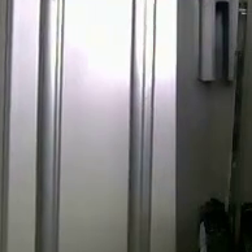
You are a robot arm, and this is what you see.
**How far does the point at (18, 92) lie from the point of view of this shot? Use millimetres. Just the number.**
226

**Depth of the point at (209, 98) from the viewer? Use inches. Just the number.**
8.2

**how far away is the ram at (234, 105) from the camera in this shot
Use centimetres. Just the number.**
20.5

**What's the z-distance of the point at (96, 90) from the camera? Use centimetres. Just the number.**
22.3

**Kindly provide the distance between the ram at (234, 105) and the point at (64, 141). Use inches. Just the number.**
2.9

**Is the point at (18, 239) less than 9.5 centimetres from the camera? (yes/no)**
No

